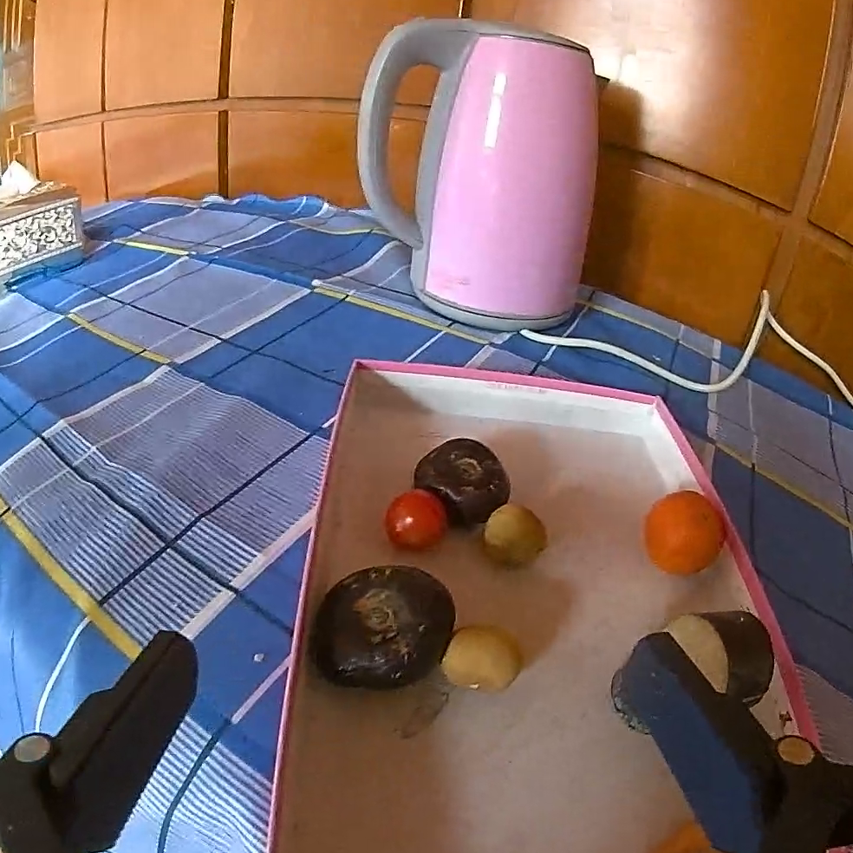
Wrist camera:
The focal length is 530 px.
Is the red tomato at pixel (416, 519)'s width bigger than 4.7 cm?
No.
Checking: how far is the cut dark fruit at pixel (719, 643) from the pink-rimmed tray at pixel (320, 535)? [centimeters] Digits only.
14.7
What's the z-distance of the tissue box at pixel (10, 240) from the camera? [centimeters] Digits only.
41.3
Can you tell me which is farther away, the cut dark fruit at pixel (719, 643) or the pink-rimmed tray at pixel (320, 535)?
pink-rimmed tray
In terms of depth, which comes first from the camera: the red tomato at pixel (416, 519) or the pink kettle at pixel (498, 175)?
red tomato
